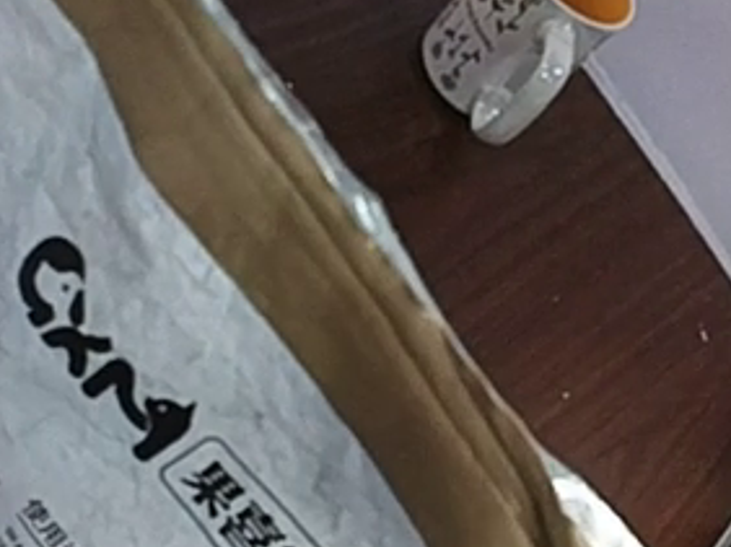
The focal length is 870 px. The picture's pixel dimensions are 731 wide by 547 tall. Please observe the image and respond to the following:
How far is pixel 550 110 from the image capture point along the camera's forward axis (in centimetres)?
61.0

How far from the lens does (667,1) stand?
2.048 ft

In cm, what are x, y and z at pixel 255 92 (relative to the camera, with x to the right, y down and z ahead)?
(-1.6, -2.5, 12.1)

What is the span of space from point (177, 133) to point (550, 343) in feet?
1.396

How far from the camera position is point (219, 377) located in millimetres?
137

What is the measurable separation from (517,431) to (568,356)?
41.9 cm

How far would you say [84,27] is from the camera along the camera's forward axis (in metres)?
0.132

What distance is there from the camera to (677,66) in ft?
2.090

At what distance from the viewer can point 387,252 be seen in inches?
4.80

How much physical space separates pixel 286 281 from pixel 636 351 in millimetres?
472

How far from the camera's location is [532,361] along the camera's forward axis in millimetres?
511

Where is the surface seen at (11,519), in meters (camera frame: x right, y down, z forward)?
(-0.066, 0.045, 0.149)

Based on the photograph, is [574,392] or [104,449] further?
[574,392]

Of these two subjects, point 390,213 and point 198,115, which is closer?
point 198,115

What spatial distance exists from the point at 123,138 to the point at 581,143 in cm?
52.3

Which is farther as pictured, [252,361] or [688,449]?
[688,449]

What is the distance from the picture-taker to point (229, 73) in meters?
0.122

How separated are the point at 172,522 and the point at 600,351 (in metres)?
0.436

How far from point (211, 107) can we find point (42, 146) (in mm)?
37

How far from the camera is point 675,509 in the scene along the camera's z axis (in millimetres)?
518

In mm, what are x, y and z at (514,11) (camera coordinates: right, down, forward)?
(85, -151, 483)

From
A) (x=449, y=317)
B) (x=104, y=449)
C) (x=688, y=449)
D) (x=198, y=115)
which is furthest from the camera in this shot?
(x=688, y=449)

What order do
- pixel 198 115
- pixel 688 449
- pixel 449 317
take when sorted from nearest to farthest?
pixel 198 115 → pixel 449 317 → pixel 688 449
